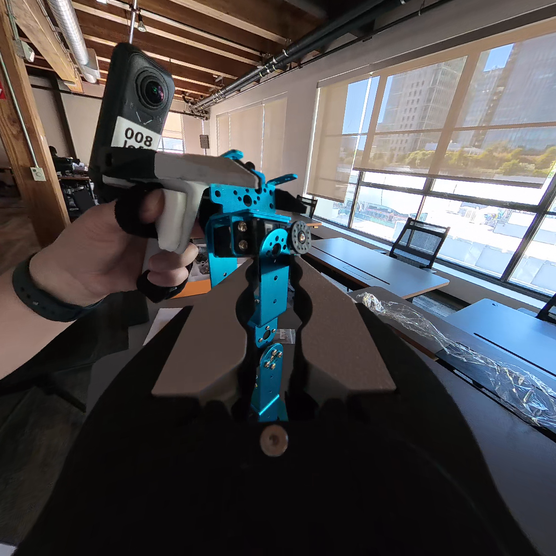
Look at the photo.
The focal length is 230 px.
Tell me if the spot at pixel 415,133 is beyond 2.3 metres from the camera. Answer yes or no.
Yes
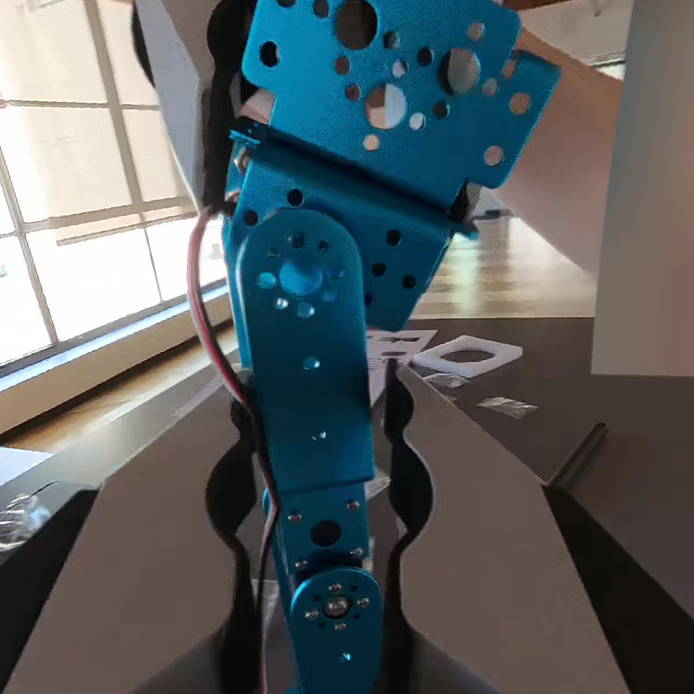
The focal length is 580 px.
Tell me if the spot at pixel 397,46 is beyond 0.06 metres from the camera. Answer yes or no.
Yes
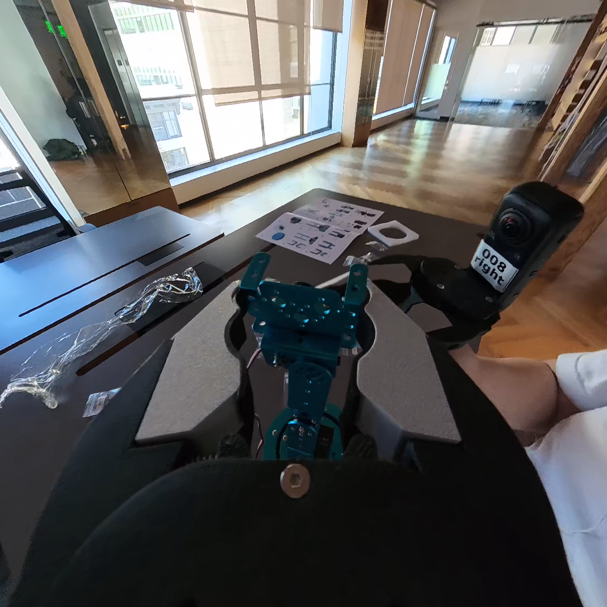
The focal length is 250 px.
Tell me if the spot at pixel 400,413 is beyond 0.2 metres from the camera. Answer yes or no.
No
